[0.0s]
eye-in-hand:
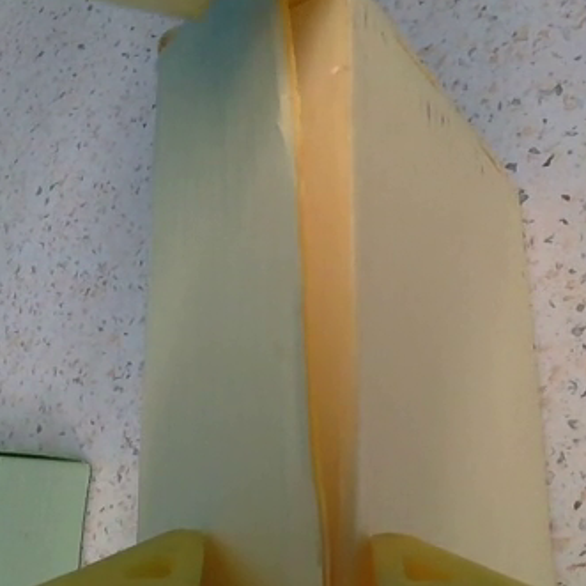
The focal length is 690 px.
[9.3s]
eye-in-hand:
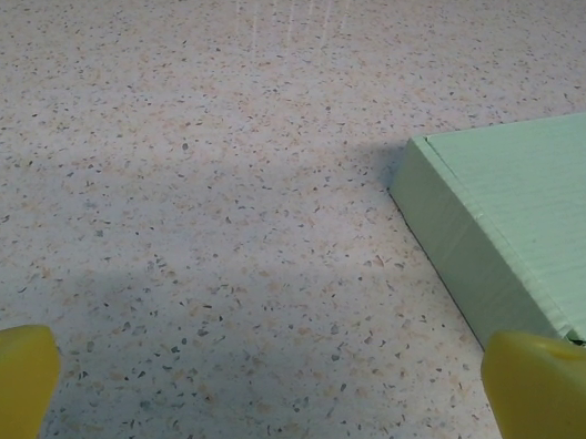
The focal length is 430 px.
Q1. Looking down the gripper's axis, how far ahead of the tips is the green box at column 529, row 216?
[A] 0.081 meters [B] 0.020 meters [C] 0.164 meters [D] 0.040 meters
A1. A

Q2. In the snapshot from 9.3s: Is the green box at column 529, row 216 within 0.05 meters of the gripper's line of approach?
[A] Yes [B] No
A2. B

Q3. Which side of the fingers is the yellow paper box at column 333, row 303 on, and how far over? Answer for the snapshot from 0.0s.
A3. 0.006 meters to the right

